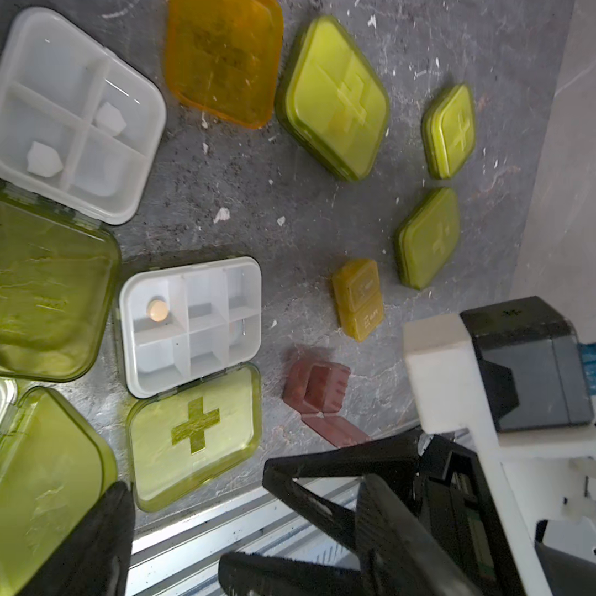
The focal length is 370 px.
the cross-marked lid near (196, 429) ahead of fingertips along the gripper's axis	11.4 cm
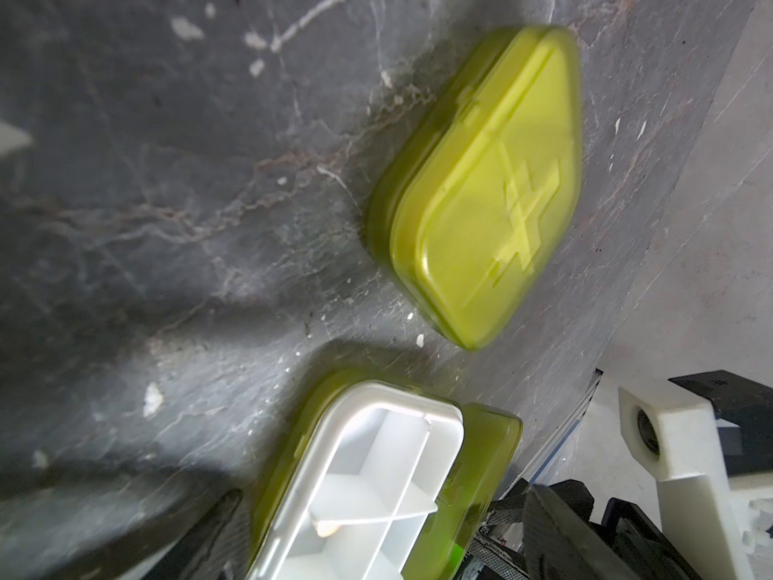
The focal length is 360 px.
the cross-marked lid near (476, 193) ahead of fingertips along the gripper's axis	2.3 cm
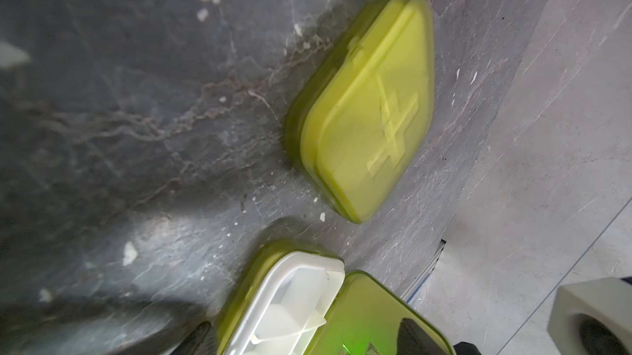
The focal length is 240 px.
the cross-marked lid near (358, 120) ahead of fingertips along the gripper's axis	2.0 cm
